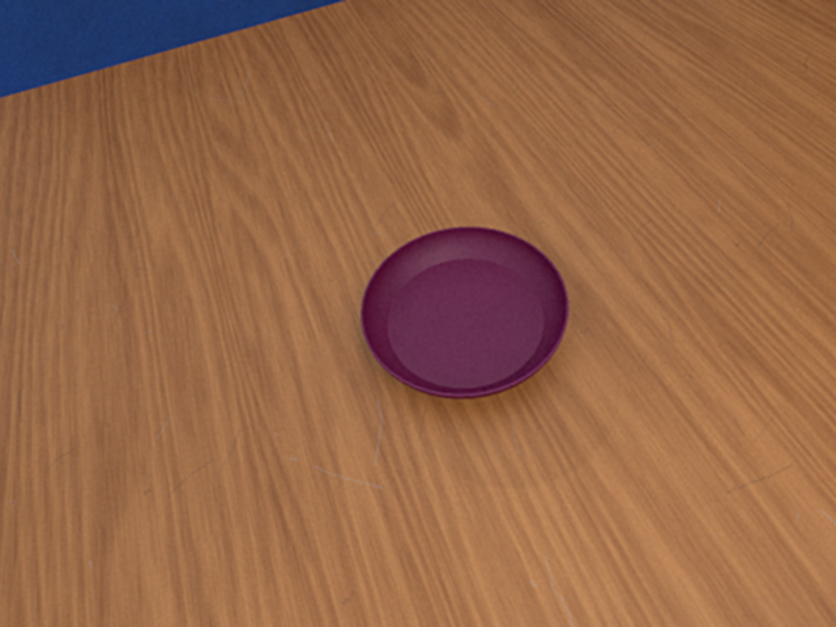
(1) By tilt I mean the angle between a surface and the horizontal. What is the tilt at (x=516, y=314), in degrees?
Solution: 0 degrees
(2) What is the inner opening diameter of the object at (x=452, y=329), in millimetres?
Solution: 99 mm
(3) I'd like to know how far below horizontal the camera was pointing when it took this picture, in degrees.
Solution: 54 degrees
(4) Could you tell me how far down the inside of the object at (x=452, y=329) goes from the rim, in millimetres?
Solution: 14 mm
